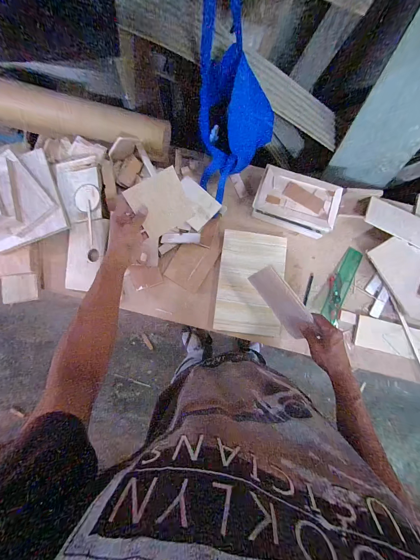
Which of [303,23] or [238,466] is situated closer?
[238,466]

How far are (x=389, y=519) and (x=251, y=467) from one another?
110 mm

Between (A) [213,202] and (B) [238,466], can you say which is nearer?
(B) [238,466]

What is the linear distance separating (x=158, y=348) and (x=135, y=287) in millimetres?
183

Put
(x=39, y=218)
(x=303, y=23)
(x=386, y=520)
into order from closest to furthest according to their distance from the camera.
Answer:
(x=386, y=520)
(x=39, y=218)
(x=303, y=23)

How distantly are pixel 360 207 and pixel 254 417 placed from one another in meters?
0.684

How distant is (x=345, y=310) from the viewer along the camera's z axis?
0.658m

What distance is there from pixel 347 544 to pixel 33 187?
0.836 m

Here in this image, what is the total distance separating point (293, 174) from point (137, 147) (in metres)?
0.454

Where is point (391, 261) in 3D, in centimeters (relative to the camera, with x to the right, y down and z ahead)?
(54.1, -5.6, 67.1)

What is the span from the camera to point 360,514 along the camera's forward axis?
175mm

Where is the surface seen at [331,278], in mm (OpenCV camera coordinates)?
(359, -5, 667)

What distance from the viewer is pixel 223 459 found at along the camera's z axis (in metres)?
0.188

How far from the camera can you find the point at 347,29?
653 mm

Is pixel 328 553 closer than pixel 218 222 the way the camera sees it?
Yes

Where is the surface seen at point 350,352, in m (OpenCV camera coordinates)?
(0.410, 0.211, 0.657)

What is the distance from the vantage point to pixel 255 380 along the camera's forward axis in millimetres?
365

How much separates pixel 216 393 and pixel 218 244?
1.451ft

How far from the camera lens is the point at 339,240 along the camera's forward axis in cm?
68.5

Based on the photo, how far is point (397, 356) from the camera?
25.51 inches

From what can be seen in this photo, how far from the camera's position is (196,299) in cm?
65.1

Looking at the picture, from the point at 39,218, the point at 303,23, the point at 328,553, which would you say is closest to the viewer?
the point at 328,553

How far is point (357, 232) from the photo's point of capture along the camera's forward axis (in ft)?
2.247
